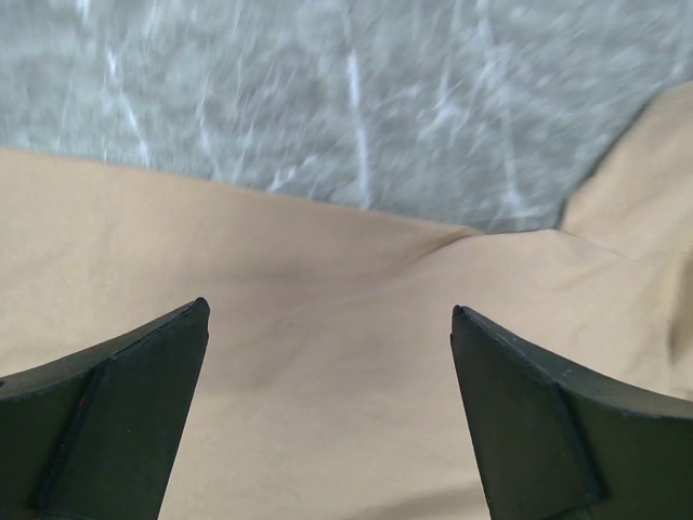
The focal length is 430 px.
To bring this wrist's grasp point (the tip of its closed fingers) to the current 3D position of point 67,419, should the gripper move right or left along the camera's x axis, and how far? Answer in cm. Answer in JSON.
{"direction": "left", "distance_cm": 4.4}

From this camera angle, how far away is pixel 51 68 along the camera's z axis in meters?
0.207

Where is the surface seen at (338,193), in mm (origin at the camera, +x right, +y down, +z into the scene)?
(-4, -42, 259)

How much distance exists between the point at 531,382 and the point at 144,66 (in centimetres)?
23.3

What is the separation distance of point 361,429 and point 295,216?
0.480 feet

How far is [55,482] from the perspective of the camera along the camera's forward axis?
0.073 m

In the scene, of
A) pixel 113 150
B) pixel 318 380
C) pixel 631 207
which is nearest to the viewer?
pixel 113 150

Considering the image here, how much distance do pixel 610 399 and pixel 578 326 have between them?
0.970 feet

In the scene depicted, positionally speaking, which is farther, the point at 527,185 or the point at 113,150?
the point at 527,185

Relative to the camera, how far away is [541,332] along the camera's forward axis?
31.8 cm

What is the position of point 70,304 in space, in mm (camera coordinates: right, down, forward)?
(-144, 22, 220)

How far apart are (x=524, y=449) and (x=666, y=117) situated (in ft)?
1.198

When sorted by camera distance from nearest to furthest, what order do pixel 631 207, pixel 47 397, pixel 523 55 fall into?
pixel 47 397 < pixel 523 55 < pixel 631 207

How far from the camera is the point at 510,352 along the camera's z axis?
98 mm

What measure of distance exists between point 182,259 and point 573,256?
27.7 centimetres

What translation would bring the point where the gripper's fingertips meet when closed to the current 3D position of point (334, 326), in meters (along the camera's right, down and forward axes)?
(-0.001, 0.022, 0.117)

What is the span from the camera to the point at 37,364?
218mm

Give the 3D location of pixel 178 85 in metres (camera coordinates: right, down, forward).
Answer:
(-0.089, -0.095, 0.225)

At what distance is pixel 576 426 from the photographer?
0.068 meters

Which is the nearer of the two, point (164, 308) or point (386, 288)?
point (164, 308)

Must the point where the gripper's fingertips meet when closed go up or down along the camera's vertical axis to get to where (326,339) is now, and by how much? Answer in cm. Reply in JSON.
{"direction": "down", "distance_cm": 3.0}

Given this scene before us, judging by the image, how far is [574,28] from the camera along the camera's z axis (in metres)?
0.299

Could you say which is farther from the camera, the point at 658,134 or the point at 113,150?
the point at 658,134

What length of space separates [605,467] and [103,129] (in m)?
0.246

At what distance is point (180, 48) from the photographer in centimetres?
22.4

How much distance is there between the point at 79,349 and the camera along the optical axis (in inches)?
8.81

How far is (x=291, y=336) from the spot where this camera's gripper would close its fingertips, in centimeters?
11.6
